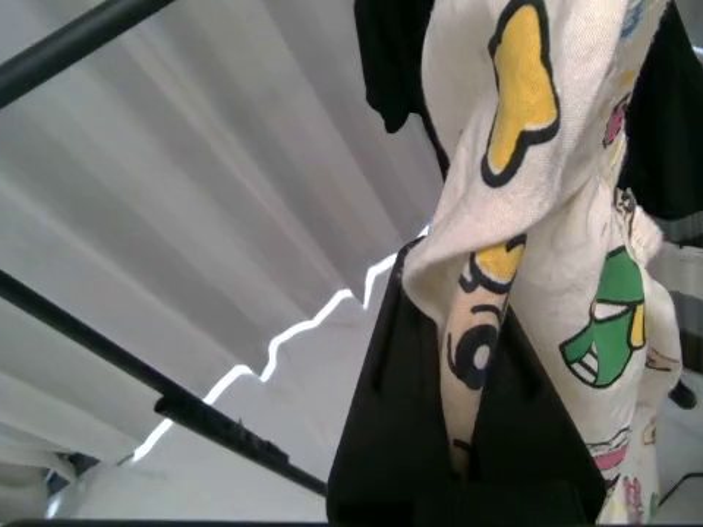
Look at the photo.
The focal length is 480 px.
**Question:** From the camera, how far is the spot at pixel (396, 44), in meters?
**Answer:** 0.61 metres

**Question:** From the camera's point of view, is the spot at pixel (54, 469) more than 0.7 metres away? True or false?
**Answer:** true

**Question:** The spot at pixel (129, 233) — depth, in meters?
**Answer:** 1.27 metres

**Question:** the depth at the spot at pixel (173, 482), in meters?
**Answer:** 1.52 metres

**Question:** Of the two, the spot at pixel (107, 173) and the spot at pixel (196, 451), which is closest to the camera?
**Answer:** the spot at pixel (107, 173)

